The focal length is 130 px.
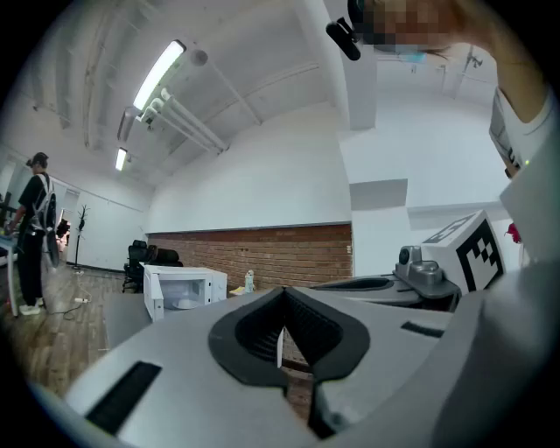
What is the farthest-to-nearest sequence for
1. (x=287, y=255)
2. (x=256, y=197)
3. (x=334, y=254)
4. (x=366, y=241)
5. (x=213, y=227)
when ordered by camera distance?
(x=213, y=227) → (x=256, y=197) → (x=287, y=255) → (x=334, y=254) → (x=366, y=241)

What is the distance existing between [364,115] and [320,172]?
615 millimetres

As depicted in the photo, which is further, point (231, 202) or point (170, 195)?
point (170, 195)

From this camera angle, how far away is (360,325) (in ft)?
0.160

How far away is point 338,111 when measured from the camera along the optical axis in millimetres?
1256

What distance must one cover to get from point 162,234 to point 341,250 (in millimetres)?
3929

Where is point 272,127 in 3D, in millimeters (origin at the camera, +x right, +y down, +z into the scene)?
(-125, -1344, 1655)

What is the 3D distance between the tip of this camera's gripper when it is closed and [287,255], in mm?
1179

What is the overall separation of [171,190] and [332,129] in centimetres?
360.4

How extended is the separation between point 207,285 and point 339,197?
3.830ft

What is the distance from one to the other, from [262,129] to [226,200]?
120.6 cm

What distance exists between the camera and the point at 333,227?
113.5cm

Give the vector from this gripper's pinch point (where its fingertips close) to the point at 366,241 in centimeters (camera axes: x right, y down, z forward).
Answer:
(59.5, 9.2, 73.5)

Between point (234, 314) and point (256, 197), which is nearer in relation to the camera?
point (234, 314)

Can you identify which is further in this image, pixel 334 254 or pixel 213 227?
pixel 213 227

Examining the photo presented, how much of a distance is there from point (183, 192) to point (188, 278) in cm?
245.4

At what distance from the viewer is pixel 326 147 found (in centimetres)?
121.4

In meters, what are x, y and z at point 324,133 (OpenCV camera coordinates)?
(0.473, -0.976, 1.272)

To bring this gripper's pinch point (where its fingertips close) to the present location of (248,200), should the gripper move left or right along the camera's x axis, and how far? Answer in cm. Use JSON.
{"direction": "left", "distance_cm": 37.3}

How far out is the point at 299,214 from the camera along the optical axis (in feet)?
3.826

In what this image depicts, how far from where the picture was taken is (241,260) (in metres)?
1.465

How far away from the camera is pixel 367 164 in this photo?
2.630 ft

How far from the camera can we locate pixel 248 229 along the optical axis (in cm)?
149.4

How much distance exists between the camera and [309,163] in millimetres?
1251

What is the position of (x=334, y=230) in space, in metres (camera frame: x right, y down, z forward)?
(0.471, 0.080, 1.124)

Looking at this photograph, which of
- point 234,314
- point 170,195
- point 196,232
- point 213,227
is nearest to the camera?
point 234,314

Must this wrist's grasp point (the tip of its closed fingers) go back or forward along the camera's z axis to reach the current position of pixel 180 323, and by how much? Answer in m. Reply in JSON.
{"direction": "back", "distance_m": 0.060}
